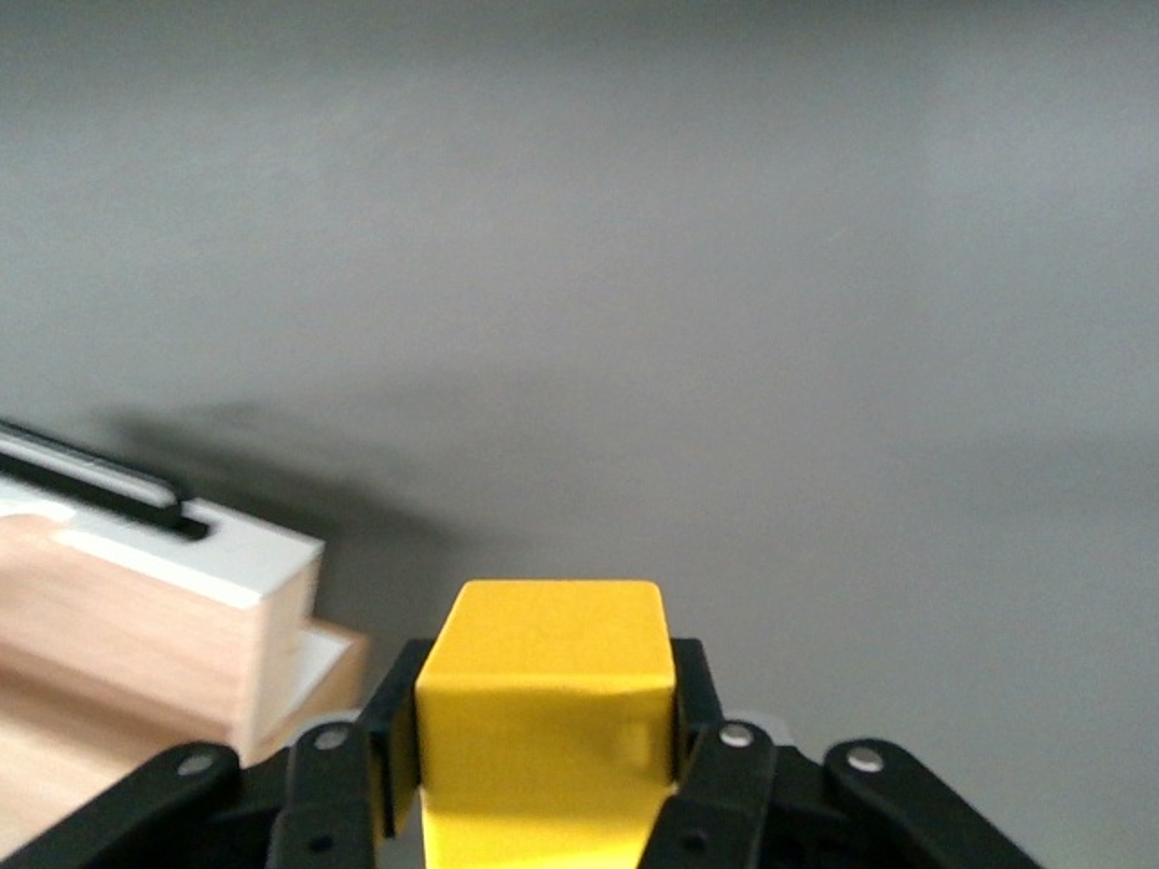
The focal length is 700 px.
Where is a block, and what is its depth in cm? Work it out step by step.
Position in the image: (545, 692)
Endpoints: (419, 724), (672, 724)
Size in the image = 672 - 419 = 253 px
Real size ~ 4.7 cm
Depth = focal length * real size / size in the image = 700 * 4.7 / 253 = 13.0 cm
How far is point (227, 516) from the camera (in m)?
0.51
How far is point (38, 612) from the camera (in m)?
0.56
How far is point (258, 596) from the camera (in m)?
0.45
